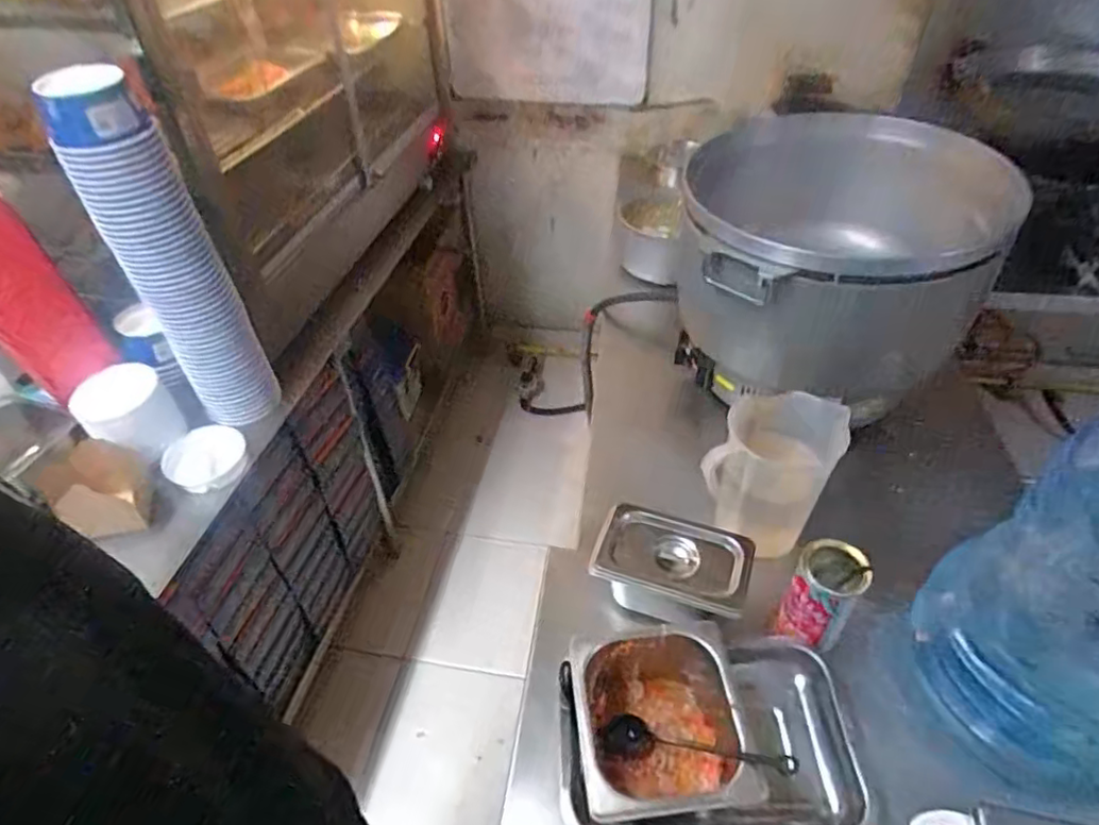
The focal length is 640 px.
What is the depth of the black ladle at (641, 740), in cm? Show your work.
Opposite edges: (601, 727), (792, 775)
Real span ≈ 19.6 cm
Span in the image = √((792 - 601)² + (775 - 727)²) = 197 px
Depth = focal length · real span / span in the image = 640 · 19.6 / 197 = 63.7 cm
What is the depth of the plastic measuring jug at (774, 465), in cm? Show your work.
Opposite edges: (840, 402), (755, 556)
Real span ≈ 24.3 cm
Span in the image = √((840 - 755)² + (556 - 402)²) = 176 px
Depth = focal length · real span / span in the image = 640 · 24.3 / 176 = 88.4 cm
